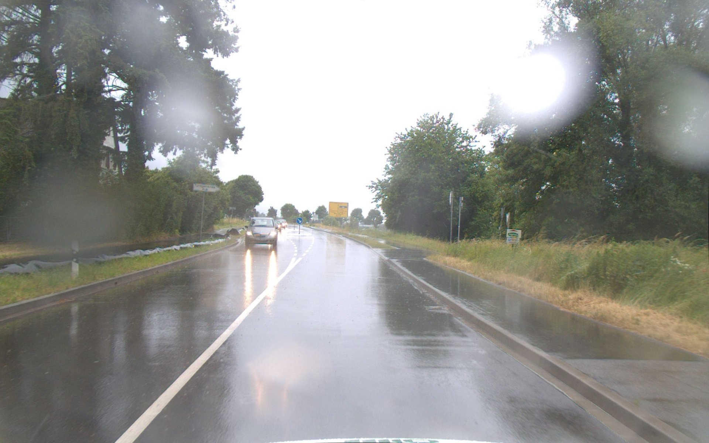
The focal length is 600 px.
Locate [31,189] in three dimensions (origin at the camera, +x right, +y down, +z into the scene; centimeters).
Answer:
(-1386, -116, 2516)

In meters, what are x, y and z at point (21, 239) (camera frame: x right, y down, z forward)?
(-14.34, 0.89, 25.25)

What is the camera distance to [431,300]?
12536mm

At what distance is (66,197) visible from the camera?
85.6 feet

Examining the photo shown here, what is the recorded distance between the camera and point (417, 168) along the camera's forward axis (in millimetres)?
65931

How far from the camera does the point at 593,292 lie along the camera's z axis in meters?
12.0

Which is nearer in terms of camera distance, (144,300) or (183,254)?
(183,254)

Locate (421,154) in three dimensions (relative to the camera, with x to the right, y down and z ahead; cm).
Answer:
(665, -654, 6431)

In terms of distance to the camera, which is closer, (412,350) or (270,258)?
(412,350)

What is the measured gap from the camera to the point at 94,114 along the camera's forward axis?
25.8m

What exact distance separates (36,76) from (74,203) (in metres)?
5.25

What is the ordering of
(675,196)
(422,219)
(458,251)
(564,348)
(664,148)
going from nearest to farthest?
(564,348) < (458,251) < (675,196) < (664,148) < (422,219)

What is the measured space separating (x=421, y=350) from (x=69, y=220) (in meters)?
23.1

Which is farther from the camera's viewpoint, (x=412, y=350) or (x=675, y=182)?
(x=675, y=182)

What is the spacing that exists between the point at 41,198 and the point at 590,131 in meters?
28.5

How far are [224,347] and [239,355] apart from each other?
0.60 meters

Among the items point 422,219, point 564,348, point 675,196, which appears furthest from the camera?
point 422,219

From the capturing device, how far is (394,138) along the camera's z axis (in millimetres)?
68827

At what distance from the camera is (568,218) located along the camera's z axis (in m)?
41.8

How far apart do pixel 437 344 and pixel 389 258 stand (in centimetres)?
1863

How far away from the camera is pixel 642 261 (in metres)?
10.9

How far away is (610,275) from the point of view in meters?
11.4

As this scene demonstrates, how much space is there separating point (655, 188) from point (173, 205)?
28.5 metres
